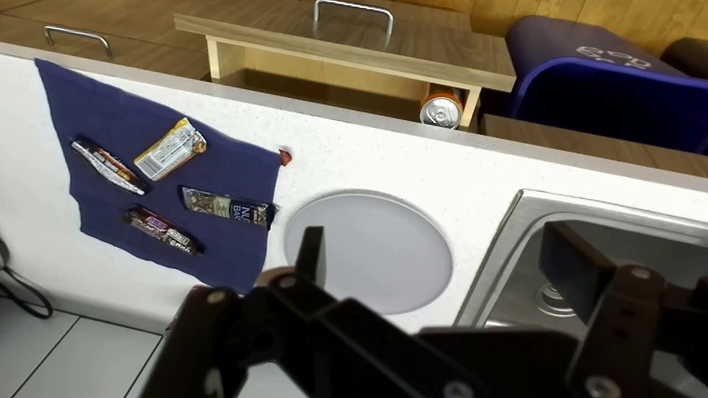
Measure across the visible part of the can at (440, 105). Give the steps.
Real size ≈ 5.4 cm
Opposite edges: (421, 102), (462, 110)
Size in pixels = √((462 − 421)² + (110 − 102)²) = 42 px
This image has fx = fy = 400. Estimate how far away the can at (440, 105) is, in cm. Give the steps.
Distance from the camera = focal length × real size ÷ size in pixels = 400 × 5.4 ÷ 42 = 51.4 cm
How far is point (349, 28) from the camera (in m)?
0.54
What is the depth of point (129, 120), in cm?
55.7
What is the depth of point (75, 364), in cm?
83.8
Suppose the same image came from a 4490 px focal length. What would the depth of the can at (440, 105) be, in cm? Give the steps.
Distance from the camera = focal length × real size ÷ size in pixels = 4490 × 5.4 ÷ 42 = 577.3 cm
